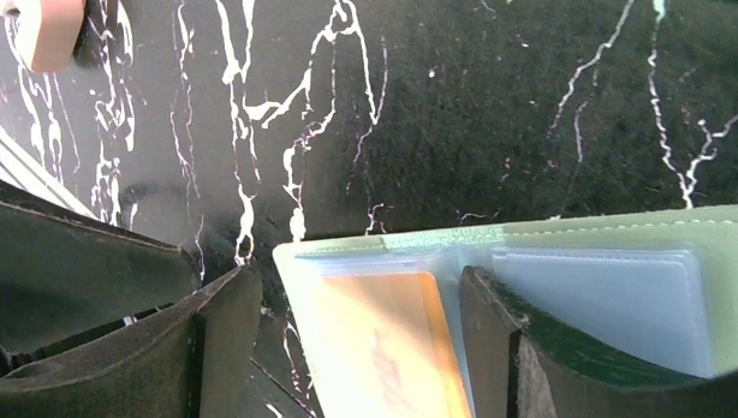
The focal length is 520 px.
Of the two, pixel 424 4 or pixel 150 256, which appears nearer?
pixel 424 4

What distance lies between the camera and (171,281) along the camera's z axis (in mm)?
173

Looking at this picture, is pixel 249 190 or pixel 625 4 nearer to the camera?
pixel 625 4

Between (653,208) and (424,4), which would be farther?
(424,4)

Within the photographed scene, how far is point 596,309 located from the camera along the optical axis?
0.121 metres

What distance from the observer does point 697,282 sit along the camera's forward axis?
4.20 inches

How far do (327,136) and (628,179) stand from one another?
98 mm

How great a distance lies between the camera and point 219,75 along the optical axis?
0.695ft

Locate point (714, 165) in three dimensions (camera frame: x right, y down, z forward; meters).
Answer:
(0.070, -0.009, 0.103)

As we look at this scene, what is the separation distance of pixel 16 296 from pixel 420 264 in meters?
0.131

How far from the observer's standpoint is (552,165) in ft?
0.415

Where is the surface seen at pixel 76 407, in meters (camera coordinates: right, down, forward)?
(-0.036, 0.024, 0.063)

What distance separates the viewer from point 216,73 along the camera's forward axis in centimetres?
21.3

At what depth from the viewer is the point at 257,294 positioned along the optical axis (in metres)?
0.161

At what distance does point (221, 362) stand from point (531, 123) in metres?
0.093

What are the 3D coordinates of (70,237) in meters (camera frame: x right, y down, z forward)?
(-0.093, 0.009, 0.164)

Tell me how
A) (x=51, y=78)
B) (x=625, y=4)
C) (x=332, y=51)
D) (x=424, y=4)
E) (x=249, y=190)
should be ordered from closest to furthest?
(x=625, y=4), (x=424, y=4), (x=332, y=51), (x=249, y=190), (x=51, y=78)

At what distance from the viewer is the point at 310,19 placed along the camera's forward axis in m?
0.169

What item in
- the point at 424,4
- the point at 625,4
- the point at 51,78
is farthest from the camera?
the point at 51,78

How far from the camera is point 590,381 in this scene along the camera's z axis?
6.3 cm

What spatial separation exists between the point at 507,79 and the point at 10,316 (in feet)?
0.567

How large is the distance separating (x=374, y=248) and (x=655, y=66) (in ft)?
0.326
